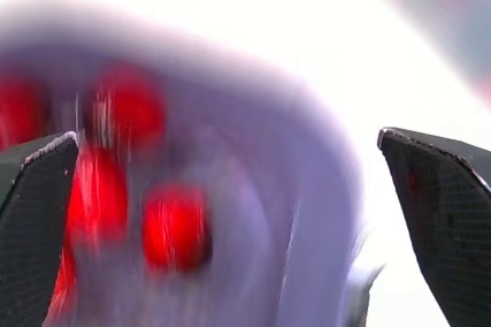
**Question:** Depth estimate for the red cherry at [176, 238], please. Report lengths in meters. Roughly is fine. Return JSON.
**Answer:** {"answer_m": 0.18}

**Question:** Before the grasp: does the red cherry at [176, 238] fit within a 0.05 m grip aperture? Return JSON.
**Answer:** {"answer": true}

